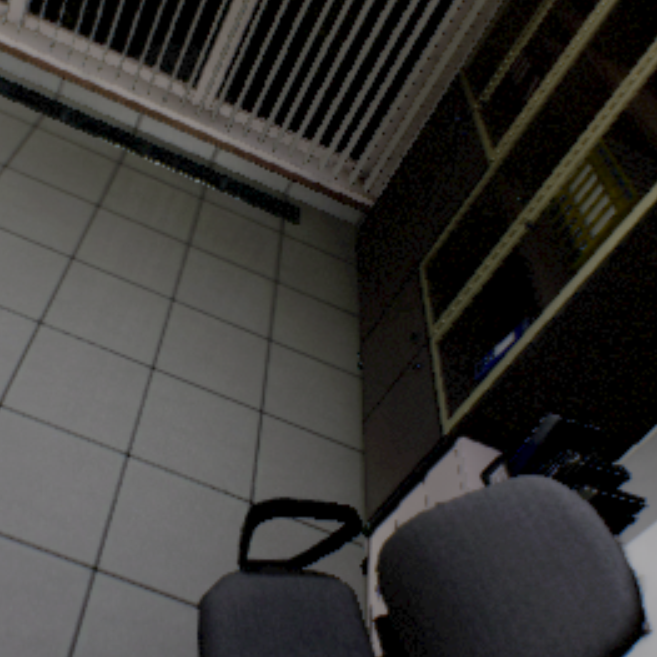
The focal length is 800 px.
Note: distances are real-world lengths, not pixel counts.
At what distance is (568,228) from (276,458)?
1.40 metres

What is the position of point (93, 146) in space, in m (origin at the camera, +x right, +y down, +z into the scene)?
(-1.34, -1.03, 4.33)

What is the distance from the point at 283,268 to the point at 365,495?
5.08 ft

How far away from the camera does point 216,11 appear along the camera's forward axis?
14.8 feet

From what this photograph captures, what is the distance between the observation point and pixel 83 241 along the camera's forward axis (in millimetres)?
3660

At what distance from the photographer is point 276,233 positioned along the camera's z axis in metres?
4.58

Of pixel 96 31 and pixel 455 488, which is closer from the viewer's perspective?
pixel 455 488

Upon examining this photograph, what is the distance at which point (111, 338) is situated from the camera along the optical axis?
327 cm

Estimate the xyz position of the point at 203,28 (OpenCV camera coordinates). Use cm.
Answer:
(-75, -175, 457)

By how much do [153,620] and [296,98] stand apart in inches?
121

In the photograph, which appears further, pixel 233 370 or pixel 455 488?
pixel 233 370

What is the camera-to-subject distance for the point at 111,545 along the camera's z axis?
2559 millimetres

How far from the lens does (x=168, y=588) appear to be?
2.56 metres

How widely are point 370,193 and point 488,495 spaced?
3.26 meters

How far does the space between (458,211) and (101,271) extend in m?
1.60

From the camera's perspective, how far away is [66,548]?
2467 millimetres

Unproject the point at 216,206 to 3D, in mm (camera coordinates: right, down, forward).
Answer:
(-665, -696, 4483)

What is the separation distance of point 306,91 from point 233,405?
200 cm

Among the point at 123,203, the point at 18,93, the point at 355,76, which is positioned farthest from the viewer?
the point at 355,76

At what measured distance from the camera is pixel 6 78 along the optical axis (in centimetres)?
441

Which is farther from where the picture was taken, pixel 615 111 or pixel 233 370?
pixel 233 370

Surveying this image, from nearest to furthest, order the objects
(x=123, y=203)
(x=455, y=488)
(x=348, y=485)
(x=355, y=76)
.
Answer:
(x=455, y=488) → (x=348, y=485) → (x=123, y=203) → (x=355, y=76)

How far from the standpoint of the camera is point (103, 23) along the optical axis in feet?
14.9
